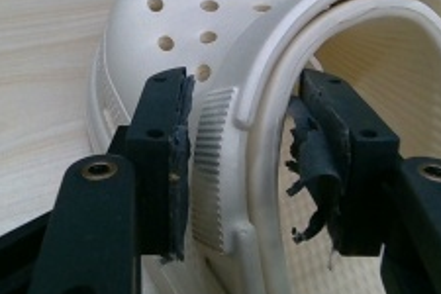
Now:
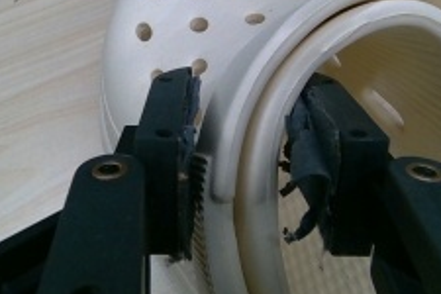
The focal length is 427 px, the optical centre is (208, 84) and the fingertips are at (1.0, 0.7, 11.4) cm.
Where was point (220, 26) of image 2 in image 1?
[229, 10]
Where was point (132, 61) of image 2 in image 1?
[141, 26]
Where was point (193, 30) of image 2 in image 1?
[203, 9]
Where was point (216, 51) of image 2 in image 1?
[226, 28]
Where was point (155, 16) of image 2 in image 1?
out of view
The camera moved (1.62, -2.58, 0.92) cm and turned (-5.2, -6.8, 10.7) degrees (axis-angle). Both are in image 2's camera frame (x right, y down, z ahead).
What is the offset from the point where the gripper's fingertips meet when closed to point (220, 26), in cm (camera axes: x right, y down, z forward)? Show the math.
In image 1: (229, 10)
Lens distortion: small
With the camera's turn undone = (229, 10) rotated by (5.2, 6.8, -10.7) degrees = (263, -39)
Shift in y = -39 - 26 = -65 px
Pixels from centre = -39 - 84 = -123 px
Depth = (focal length * move down - pixels from centre * move ahead) / shift = (427 * (-2.58) - (-123) * 0.92) / (-65) = (-1101.66 - (-113.16)) / (-65) = -988.5 / (-65) = 15.2 cm
Right of the camera = (x - centre x) * depth / focal length = (220 - 208) * 15.2 / 427 = 0.4 cm
Down from the camera = (y - centre y) * depth / focal length = (26 - 84) * 15.2 / 427 = -2.1 cm
Offset = (right, down, depth) - fingertips = (0.4, -2.1, 15.2) - (1.0, 0.7, 11.4) = (-0.6, -2.8, 3.8) cm
Between the fingers? no
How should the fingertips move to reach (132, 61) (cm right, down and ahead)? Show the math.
In image 1: (141, 26)
Lens distortion: small
With the camera's turn undone = (141, 26) rotated by (5.2, 6.8, -10.7) degrees = (178, -4)
Shift in y = -4 - 61 = -65 px
Pixels from centre = -4 - 84 = -88 px
Depth = (focal length * move down - pixels from centre * move ahead) / shift = (427 * (-2.58) - (-88) * 0.92) / (-65) = (-1101.66 - (-80.96)) / (-65) = -1020.7 / (-65) = 15.7 cm
Right of the camera = (x - centre x) * depth / focal length = (132 - 208) * 15.7 / 427 = -2.8 cm
Down from the camera = (y - centre y) * depth / focal length = (61 - 84) * 15.7 / 427 = -0.8 cm
Offset = (right, down, depth) - fingertips = (-2.8, -0.8, 15.7) - (1.0, 0.7, 11.4) = (-3.8, -1.5, 4.3) cm
Between the fingers? no
